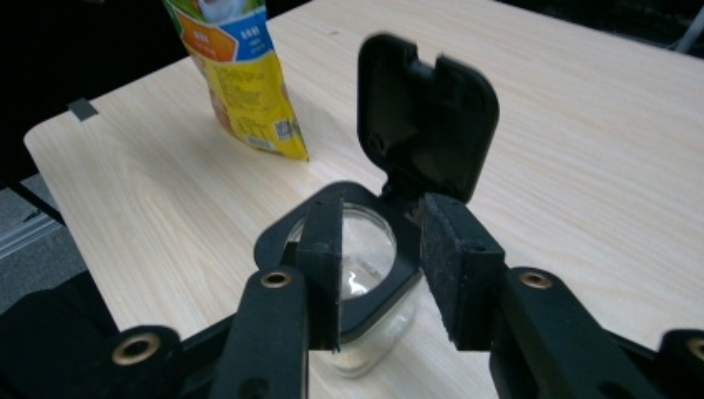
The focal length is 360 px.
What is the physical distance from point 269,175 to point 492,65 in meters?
0.291

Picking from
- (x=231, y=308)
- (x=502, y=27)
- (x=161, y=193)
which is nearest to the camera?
(x=231, y=308)

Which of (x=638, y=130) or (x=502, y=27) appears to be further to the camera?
(x=502, y=27)

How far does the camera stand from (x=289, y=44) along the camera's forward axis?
49.0cm

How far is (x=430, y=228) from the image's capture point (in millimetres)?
96

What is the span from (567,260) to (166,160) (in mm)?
362

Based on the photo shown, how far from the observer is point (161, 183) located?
0.337 meters

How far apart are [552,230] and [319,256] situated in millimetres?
258

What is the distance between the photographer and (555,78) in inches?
15.68

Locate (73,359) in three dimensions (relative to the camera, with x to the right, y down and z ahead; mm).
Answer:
(-237, 137, 305)

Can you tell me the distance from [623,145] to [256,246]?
0.337 meters

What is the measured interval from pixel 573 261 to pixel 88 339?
404 millimetres

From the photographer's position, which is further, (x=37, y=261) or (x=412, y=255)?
(x=37, y=261)

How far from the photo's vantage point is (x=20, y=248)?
107.5cm

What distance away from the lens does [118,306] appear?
261mm

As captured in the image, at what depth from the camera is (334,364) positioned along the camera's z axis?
0.737 feet

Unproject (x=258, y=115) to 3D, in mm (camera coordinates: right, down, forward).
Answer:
(-78, -70, 300)

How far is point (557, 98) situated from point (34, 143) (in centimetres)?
56.5

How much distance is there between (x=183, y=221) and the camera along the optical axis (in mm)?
306

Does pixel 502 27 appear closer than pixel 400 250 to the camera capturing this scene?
No

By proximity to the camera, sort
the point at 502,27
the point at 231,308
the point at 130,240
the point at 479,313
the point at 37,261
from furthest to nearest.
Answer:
the point at 37,261 > the point at 502,27 > the point at 130,240 > the point at 231,308 > the point at 479,313

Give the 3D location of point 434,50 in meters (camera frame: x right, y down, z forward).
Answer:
(0.104, -0.186, 0.452)

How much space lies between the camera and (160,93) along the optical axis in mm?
435
